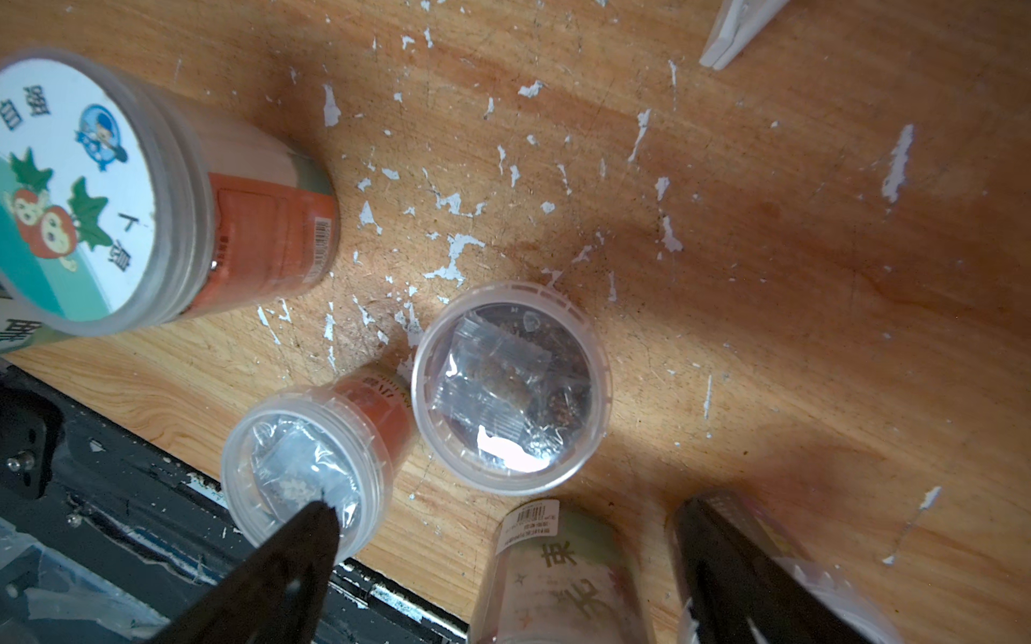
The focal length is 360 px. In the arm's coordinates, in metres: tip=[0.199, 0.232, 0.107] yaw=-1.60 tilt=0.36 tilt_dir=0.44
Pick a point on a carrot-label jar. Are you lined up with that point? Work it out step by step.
Carrot-label jar: pixel (166, 216)
Where the gripper would land: (524, 445)
Gap right in the picture ≈ -0.108 m
Gap up in the picture ≈ 0.074 m
Picture right, in the arm's axes = (cos(yaw), sin(yaw)) = (cos(-1.60), sin(-1.60)) = (-0.029, -1.000)
Picture up, in the arm's axes = (-sin(yaw), cos(yaw)) = (1.000, -0.029)
Move = gap right × picture right + gap up × picture up = -0.108 × (-0.029, -1.000) + 0.074 × (1.000, -0.029) = (0.077, 0.106) m
Target = tip + move = (0.199, 0.232) + (0.077, 0.106) = (0.276, 0.338) m
Distance to move = √(0.077² + 0.106²) = 0.131 m
Lined up (within 0.02 m)? 0.131 ≥ 0.02, so no
